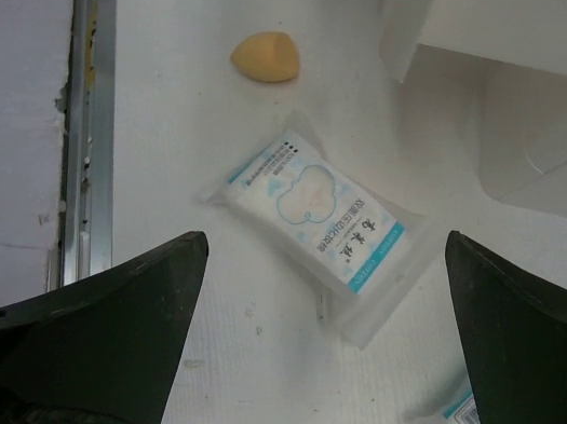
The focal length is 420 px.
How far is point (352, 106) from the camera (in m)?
0.378
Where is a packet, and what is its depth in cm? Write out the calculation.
Pixel: (353, 238)
Edges: (244, 165), (404, 295)
Size in the image = sqrt((404 - 244)^2 + (295 - 165)^2) = 206 px
True size ≈ 15.6 cm
Distance from the camera = focal length * true size / size in the image = 420 * 15.6 / 206 = 31.8 cm
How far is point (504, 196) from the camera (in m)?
0.361
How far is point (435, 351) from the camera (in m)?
0.333
